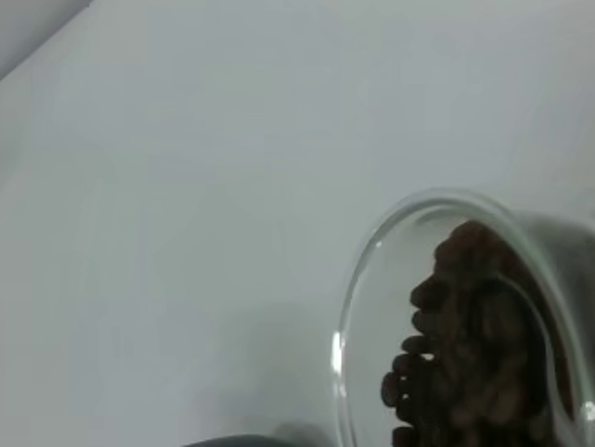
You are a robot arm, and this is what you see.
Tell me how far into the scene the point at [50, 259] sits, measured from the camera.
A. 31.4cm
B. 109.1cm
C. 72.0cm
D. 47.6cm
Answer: C
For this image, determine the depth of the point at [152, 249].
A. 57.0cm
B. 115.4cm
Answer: A
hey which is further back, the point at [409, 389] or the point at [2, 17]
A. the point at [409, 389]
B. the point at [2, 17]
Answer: B
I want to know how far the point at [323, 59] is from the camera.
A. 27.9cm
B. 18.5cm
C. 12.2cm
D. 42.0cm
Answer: D
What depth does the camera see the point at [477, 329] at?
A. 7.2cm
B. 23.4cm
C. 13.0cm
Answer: B
